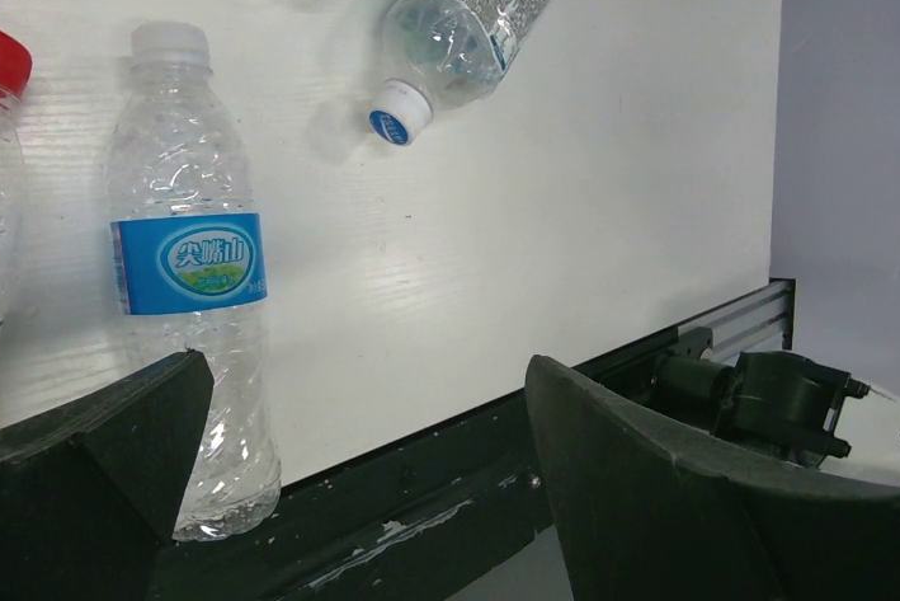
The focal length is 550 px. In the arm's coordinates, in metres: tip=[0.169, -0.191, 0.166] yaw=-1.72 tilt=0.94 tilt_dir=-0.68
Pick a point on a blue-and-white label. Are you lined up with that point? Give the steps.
Blue-and-white label: at (187, 257)
Where the gripper would land if it went straight down: (238, 318)
Offset right in the image: about -0.020 m
Offset up in the image: about 0.026 m
Image right, in the arm's axes = (cos(yaw), sin(yaw)) = (cos(-1.72), sin(-1.72)) = (-0.149, -0.989)
Image up, in the arm's axes = (-sin(yaw), cos(yaw)) = (0.989, -0.149)
Move = offset right * image right + offset up * image up = -0.020 * (-0.149, -0.989) + 0.026 * (0.989, -0.149) = (0.029, 0.016) m
Target = tip + move = (0.169, -0.191) + (0.029, 0.016) = (0.198, -0.175) m
Length of the move = sqrt(0.029^2 + 0.016^2) = 0.033 m
Lined up (within 0.02 m)? 0.033 >= 0.02, so no
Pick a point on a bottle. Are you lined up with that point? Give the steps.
Bottle: at (179, 188)
Where the gripper would land if it went straight down: (238, 318)
Offset right in the image: about -0.020 m
Offset up in the image: about 0.054 m
Image right, in the arm's axes = (cos(yaw), sin(yaw)) = (cos(-1.72), sin(-1.72)) = (-0.149, -0.989)
Image up, in the arm's axes = (-sin(yaw), cos(yaw)) = (0.989, -0.149)
Move = offset right * image right + offset up * image up = -0.020 * (-0.149, -0.989) + 0.054 * (0.989, -0.149) = (0.056, 0.012) m
Target = tip + move = (0.169, -0.191) + (0.056, 0.012) = (0.225, -0.179) m
Length of the move = sqrt(0.056^2 + 0.012^2) = 0.057 m
Lined up (within 0.02 m)? 0.057 >= 0.02, so no
